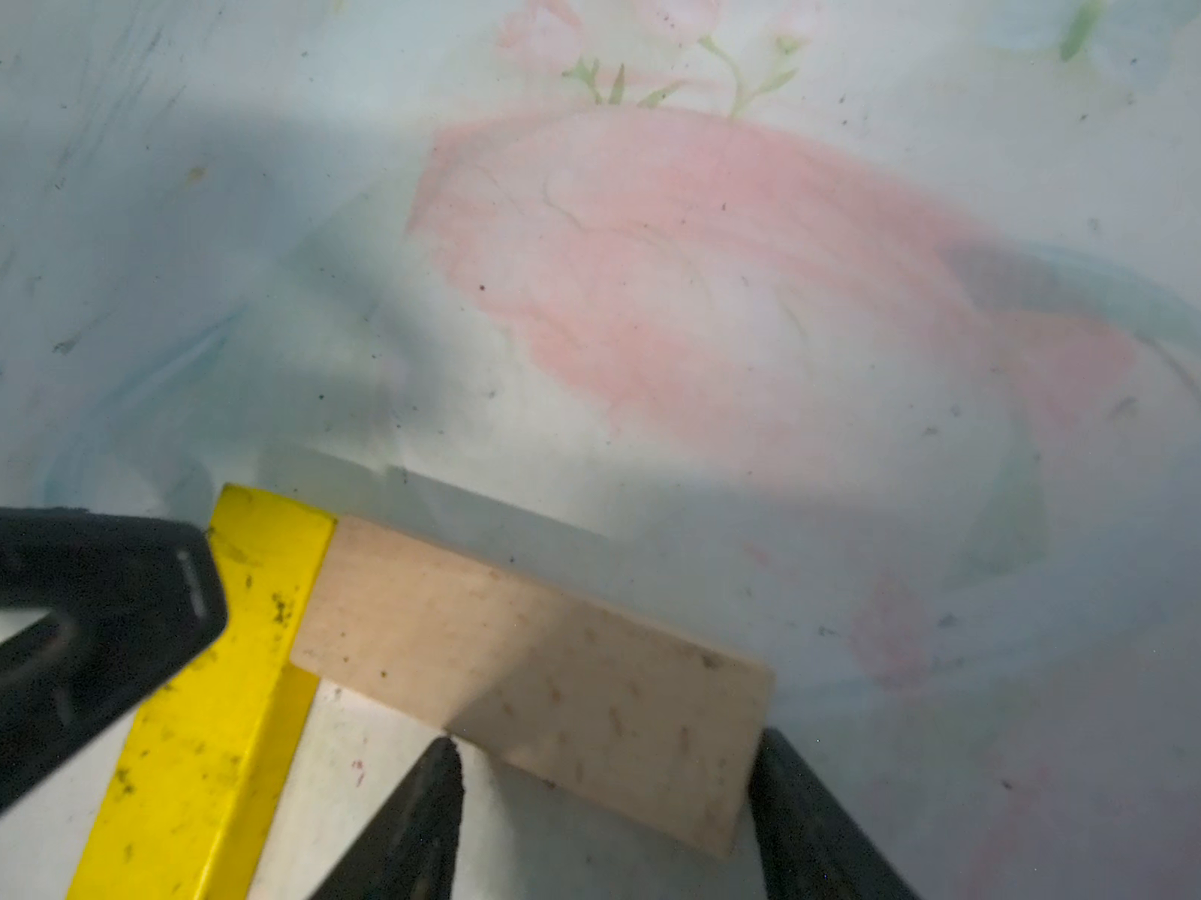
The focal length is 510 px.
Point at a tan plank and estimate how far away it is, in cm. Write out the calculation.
Position in the image: (621, 710)
Edges: (310, 598), (751, 764)
Size in pixels = sqrt((751 - 310)**2 + (764 - 598)**2) = 471 px
Real size ~ 8.8 cm
Distance = focal length * real size / size in pixels = 510 * 8.8 / 471 = 9.5 cm
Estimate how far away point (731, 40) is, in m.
0.13
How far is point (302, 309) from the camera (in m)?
0.14
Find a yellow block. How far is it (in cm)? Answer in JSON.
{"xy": [182, 826], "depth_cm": 9.8}
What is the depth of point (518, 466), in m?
0.12
